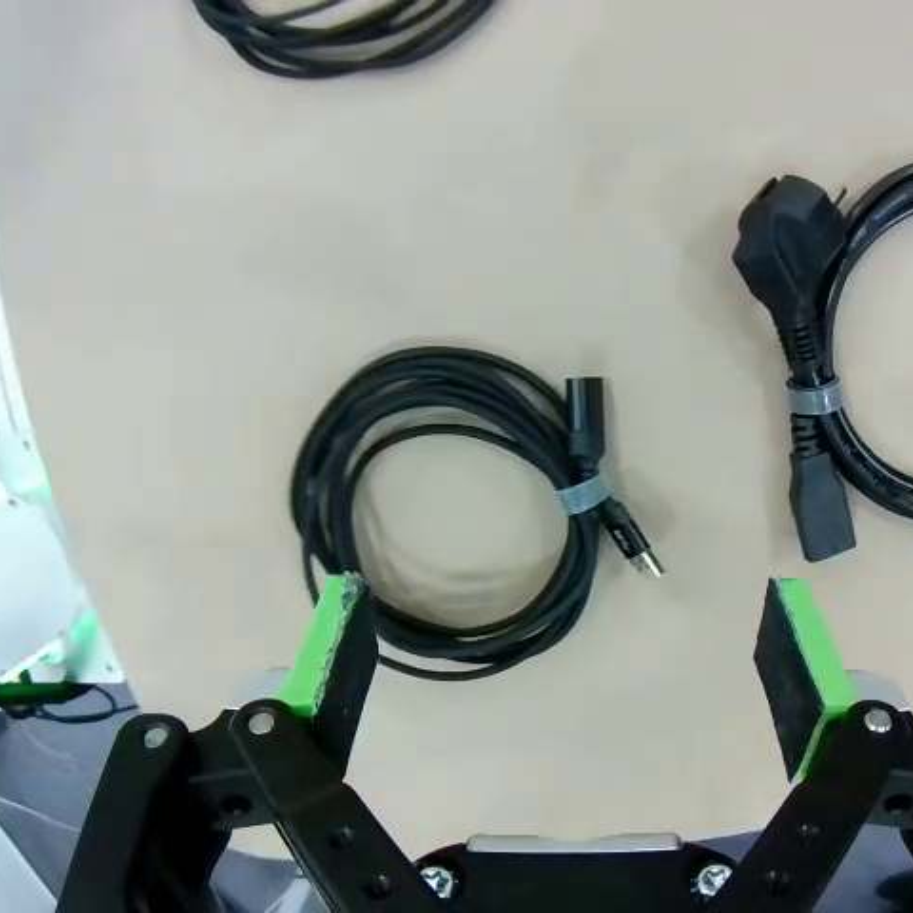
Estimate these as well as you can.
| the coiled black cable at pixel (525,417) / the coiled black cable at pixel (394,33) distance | 0.167 m |
